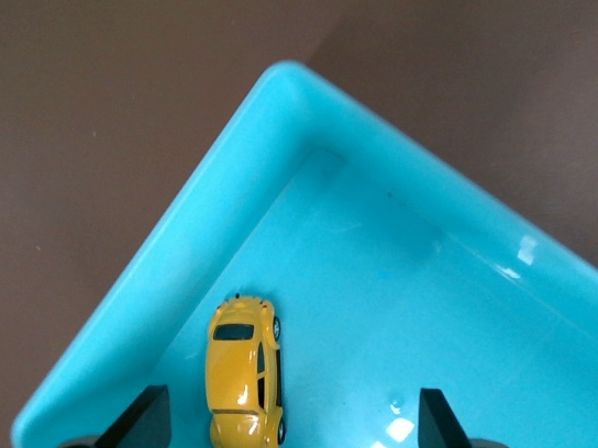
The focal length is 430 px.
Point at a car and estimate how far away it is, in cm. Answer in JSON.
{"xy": [244, 374], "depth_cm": 26.5}
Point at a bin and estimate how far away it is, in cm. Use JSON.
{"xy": [136, 297], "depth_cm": 23.1}
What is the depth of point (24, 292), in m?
0.336
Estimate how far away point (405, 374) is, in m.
0.285
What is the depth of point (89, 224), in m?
0.330
